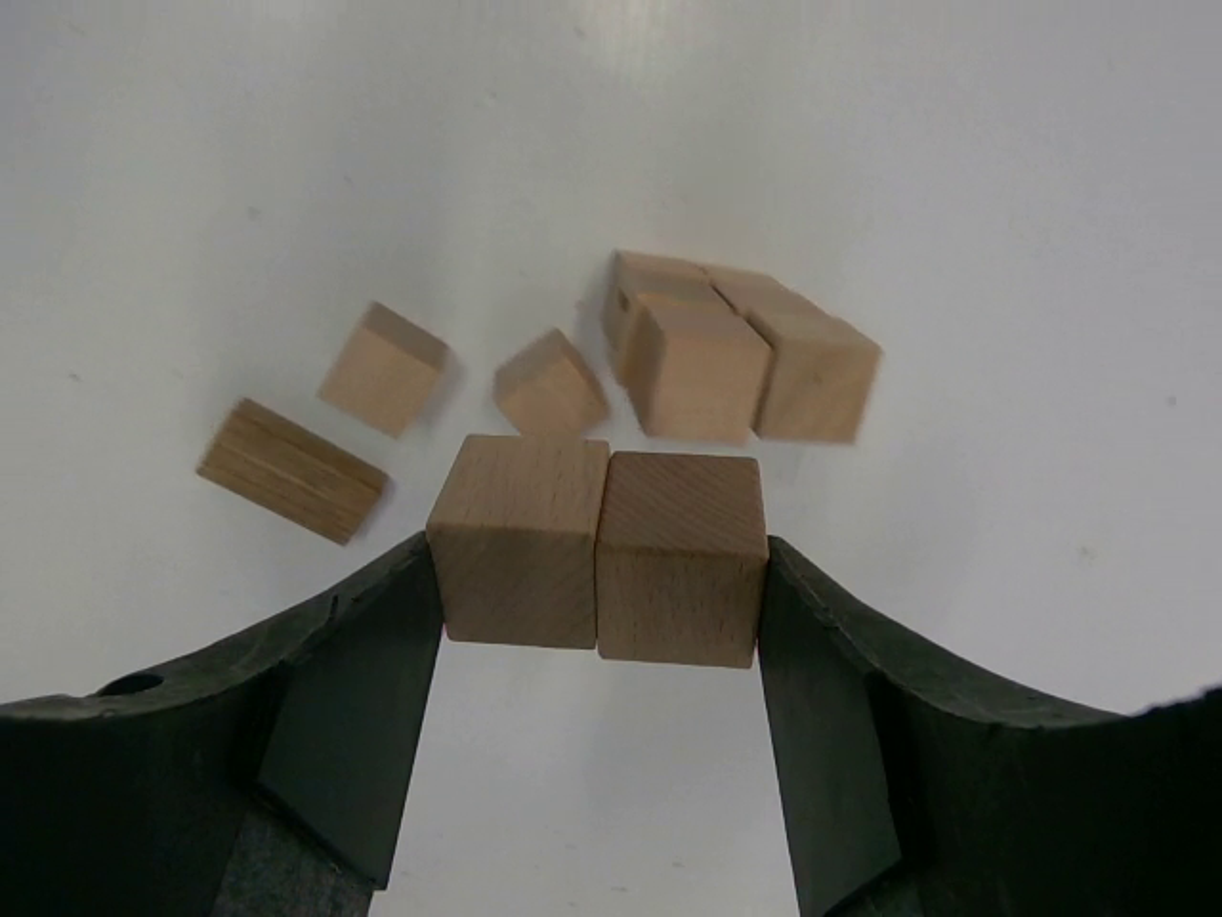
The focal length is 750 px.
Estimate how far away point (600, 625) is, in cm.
13.8
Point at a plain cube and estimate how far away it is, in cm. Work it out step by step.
Location: (680, 533)
Edge pixels: (675, 661), (688, 455)
Apparent span = √((688 - 675)² + (661 - 455)²) = 206 px
Physical span ≈ 3.9 cm
Depth = focal length · physical span / apparent span = 750 · 3.9 / 206 = 14.2 cm
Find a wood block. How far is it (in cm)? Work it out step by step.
Location: (270, 459)
Edge pixels: (217, 433), (370, 510)
Apparent span = √((370 - 217)² + (510 - 433)²) = 171 px
Physical span ≈ 5.9 cm
Depth = focal length · physical span / apparent span = 750 · 5.9 / 171 = 25.9 cm
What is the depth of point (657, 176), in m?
0.258
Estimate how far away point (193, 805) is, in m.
0.063
